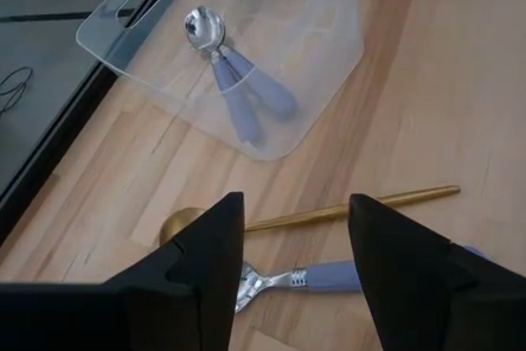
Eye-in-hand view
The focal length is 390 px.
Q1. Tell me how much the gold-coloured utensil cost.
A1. I can't tell its price from a photo.

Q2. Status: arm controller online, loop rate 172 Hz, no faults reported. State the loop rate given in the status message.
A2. 172 Hz

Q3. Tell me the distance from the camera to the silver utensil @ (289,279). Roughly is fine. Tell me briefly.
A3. Approximately 21 centimetres.

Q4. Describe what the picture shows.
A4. A black gripper is over a wooden surface with a long gold-coloured utensil and a silver utensil with a bluish-purple handle, near a clear plastic container holding more utensils with similar handles.

